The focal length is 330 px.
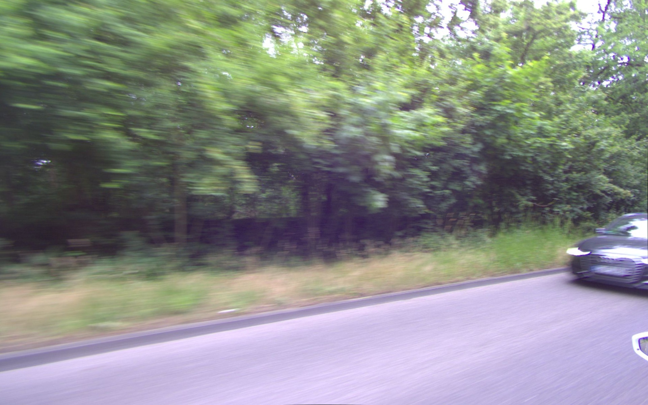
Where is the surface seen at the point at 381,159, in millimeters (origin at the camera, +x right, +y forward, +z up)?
(953, 5775, 756)

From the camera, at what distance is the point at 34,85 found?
3.91 meters

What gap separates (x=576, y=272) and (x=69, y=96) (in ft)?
33.4

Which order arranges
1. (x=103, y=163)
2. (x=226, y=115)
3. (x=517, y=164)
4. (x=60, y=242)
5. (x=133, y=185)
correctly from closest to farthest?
(x=226, y=115)
(x=103, y=163)
(x=133, y=185)
(x=60, y=242)
(x=517, y=164)

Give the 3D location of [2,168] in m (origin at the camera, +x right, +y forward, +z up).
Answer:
(-5.46, 5.59, 0.59)

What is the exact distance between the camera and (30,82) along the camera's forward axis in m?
3.85

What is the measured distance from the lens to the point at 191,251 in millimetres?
6527

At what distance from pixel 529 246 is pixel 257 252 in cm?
659

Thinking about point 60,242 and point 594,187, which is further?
point 594,187

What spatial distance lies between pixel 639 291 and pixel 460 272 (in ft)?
10.1

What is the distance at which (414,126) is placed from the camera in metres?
6.41

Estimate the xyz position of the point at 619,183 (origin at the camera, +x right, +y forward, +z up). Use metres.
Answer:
(11.80, 13.40, 0.85)

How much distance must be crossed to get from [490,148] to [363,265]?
5791 mm

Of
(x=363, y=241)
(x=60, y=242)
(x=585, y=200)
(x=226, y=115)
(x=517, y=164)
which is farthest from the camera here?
(x=585, y=200)

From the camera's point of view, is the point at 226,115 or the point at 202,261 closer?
the point at 226,115

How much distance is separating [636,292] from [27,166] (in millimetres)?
11041

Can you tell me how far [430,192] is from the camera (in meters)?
9.67

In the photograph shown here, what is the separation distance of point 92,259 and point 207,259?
1814 millimetres

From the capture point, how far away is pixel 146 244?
20.3 feet

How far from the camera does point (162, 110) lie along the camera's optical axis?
4938mm

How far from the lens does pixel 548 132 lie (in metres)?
10.2

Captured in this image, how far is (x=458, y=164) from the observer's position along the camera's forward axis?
29.9ft
